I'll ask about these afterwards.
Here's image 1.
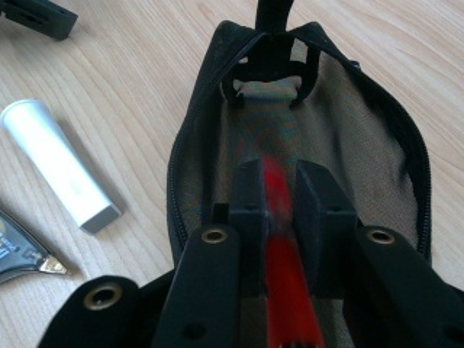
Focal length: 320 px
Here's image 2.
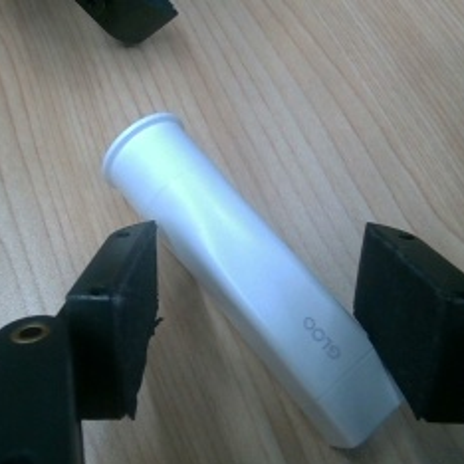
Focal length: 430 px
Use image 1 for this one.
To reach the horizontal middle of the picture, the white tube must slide right.
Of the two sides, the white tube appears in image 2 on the right.
